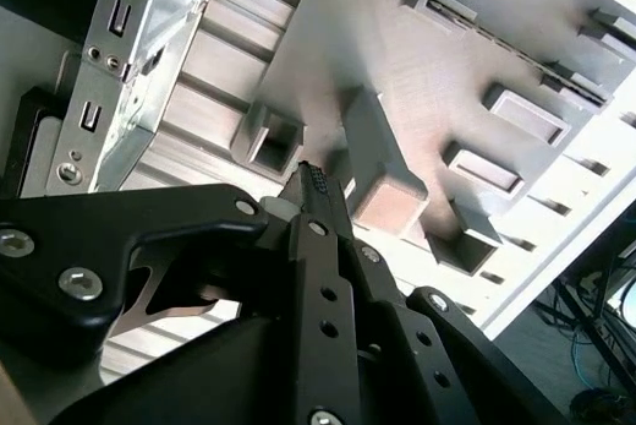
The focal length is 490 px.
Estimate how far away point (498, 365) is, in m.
0.104
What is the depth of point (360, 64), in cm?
32.3
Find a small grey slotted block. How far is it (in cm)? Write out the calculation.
Pixel: (505, 103)
Edge pixels: (486, 93), (564, 137)
Size in the image = √((564 − 486)² + (137 − 93)²) = 90 px
Physical size ≈ 6.3 cm
Depth = focal length × physical size / size in the image = 490 × 6.3 / 90 = 34.3 cm
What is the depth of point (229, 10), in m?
0.313
